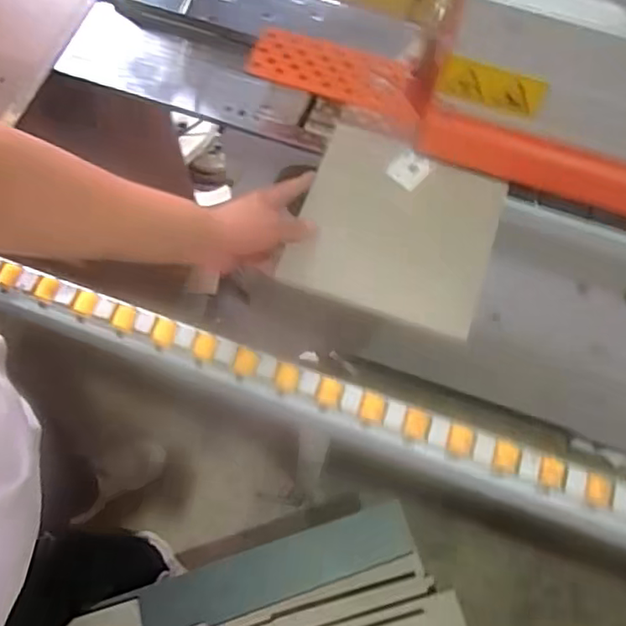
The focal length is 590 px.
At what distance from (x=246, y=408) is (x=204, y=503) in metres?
0.251

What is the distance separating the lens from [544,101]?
2.014 feet

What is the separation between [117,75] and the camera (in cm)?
80.5

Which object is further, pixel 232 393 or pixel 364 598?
pixel 232 393

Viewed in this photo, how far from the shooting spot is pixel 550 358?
109.2 cm

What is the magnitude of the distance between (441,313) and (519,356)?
422 mm

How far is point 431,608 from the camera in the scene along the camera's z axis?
1.138 m

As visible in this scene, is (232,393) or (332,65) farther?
(232,393)

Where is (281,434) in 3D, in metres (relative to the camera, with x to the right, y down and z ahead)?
(-0.074, 0.286, 1.401)

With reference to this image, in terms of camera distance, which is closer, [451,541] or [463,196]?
[463,196]

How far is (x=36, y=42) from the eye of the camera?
2.624ft

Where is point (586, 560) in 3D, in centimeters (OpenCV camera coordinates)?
(65.0, 58.6, 141.1)

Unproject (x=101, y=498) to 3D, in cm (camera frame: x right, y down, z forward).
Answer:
(-45.5, 40.1, 128.2)

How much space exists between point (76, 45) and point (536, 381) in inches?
39.00

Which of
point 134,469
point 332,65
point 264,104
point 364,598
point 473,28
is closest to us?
point 473,28

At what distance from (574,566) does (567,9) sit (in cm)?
130.4

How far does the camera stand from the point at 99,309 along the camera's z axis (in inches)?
26.73

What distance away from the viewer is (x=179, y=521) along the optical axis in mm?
1393

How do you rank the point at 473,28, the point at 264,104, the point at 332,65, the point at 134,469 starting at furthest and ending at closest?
the point at 134,469
the point at 264,104
the point at 332,65
the point at 473,28

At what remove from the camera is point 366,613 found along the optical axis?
953 millimetres

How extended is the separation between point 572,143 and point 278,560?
808 millimetres

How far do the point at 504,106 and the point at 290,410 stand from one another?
40.8cm

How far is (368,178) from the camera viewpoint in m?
0.738
